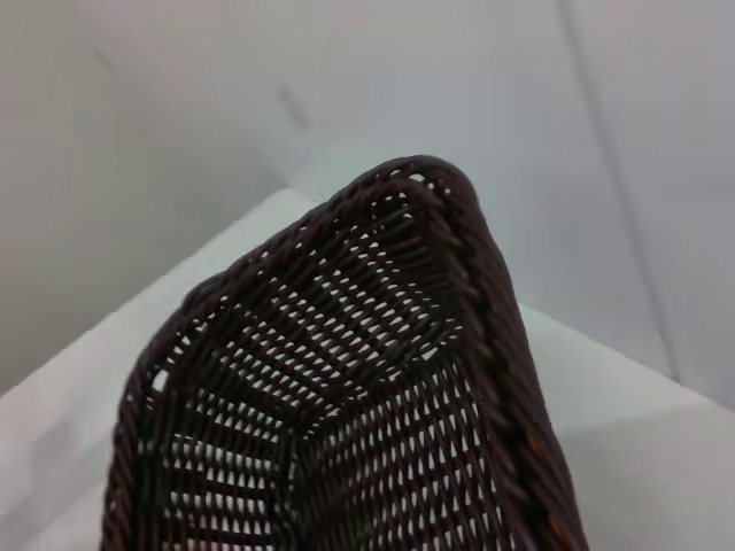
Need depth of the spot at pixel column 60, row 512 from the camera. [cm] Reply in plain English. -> The distance from the camera to the spot at pixel column 60, row 512 is 60 centimetres.
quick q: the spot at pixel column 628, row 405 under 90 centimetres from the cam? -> yep
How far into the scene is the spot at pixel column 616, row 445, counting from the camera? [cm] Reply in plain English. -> The range from the camera to the spot at pixel column 616, row 445 is 44 centimetres.
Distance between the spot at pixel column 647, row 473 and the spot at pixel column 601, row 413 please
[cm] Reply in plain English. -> The segment joining the spot at pixel column 647, row 473 and the spot at pixel column 601, row 413 has a length of 5 centimetres.
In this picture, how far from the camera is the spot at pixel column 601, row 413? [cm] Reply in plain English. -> The z-distance from the camera to the spot at pixel column 601, row 413 is 46 centimetres.
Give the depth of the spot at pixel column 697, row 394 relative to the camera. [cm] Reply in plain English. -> Relative to the camera, the spot at pixel column 697, row 394 sits at a depth of 44 centimetres.
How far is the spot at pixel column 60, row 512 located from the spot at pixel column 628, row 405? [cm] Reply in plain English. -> The real-world distance between the spot at pixel column 60, row 512 and the spot at pixel column 628, row 405 is approximately 47 centimetres.
